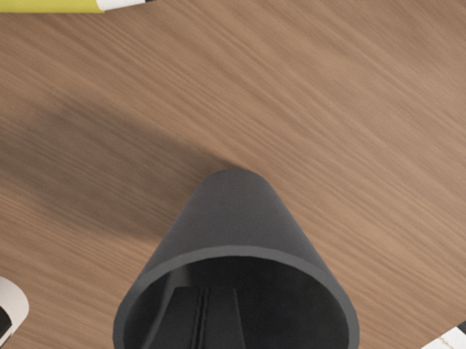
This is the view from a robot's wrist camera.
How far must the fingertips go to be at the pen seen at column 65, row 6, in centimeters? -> 13.0 centimeters.
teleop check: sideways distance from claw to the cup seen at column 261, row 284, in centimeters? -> From here, 2.2 centimeters to the right.
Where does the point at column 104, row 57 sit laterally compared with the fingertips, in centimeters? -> Just about 5.1 centimeters to the left.
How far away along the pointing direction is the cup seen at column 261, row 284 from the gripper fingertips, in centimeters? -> Approximately 3.9 centimeters.
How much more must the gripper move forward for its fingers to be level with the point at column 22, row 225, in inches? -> Approx. 2.8 inches.
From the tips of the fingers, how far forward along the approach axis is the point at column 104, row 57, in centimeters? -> Close to 7.1 centimeters.
